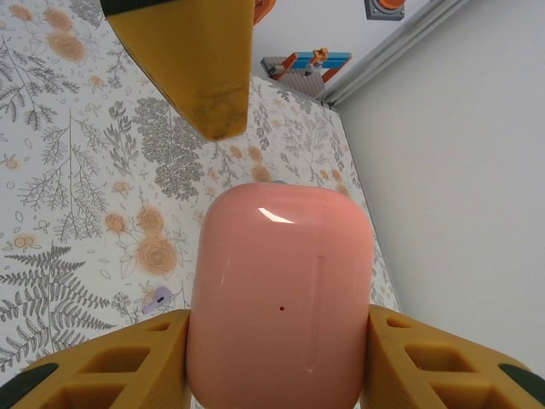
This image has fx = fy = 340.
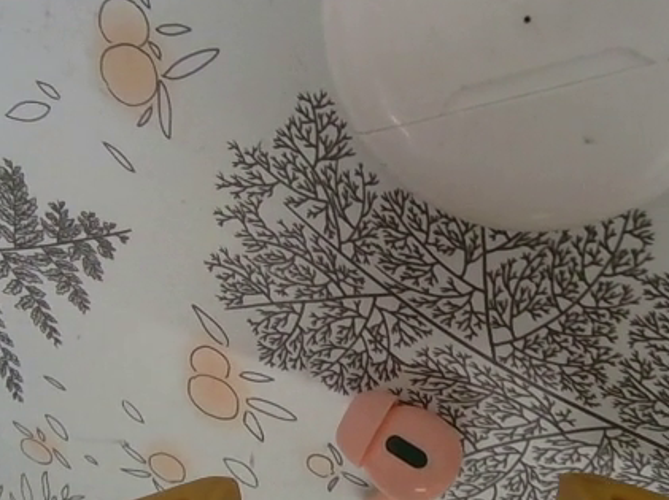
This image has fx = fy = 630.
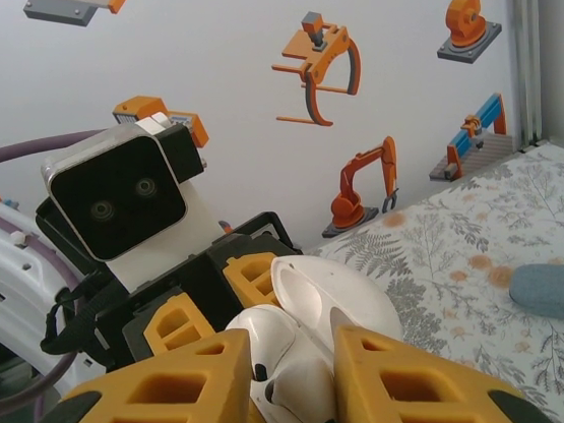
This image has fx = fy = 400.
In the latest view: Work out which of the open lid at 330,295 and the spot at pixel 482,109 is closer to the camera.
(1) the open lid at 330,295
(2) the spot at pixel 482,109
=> 1
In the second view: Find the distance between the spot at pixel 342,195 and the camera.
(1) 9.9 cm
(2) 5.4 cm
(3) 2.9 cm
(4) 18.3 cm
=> 1
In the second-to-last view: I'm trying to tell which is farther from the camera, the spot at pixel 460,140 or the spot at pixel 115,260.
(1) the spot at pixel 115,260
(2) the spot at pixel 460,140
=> 1
